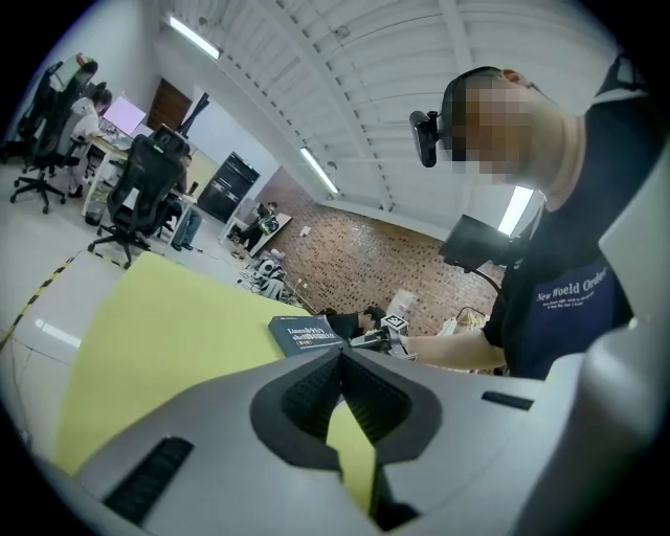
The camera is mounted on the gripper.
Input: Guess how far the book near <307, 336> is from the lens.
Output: approximately 38.3 cm
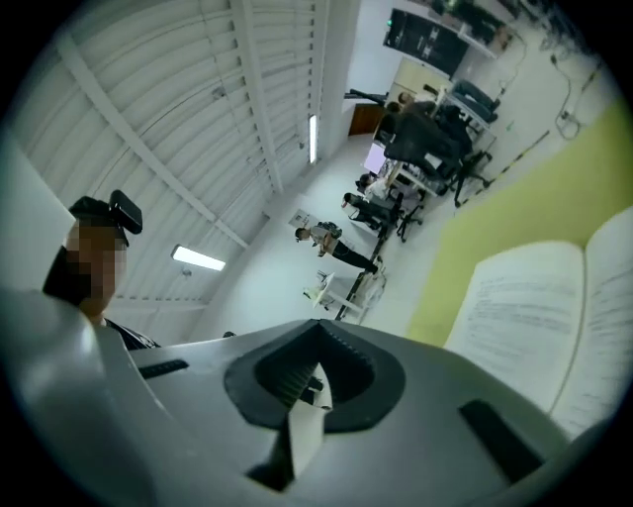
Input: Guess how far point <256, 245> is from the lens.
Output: approximately 347.7 cm
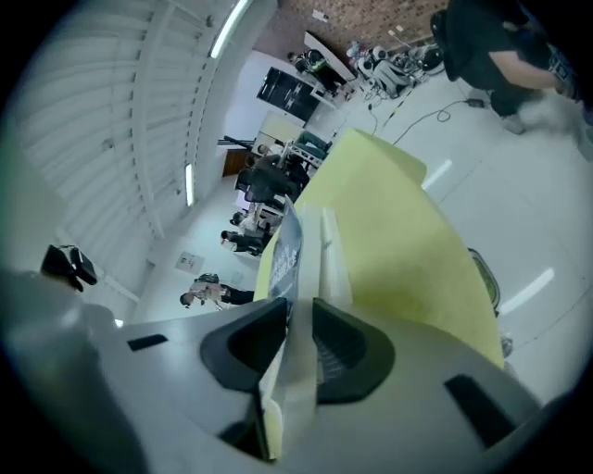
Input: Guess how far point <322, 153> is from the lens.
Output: approximately 224.5 cm
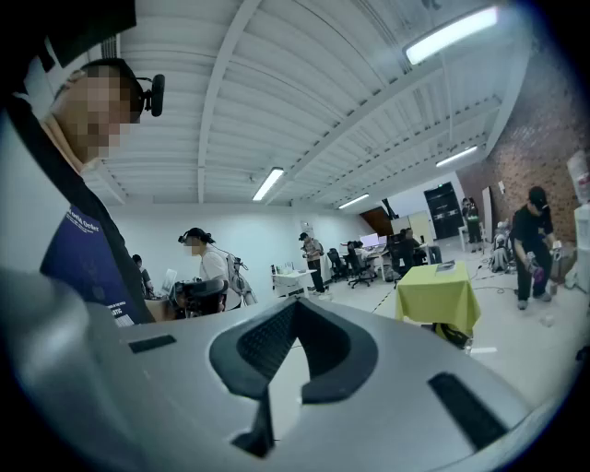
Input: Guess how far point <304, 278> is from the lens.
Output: approximately 411.3 cm
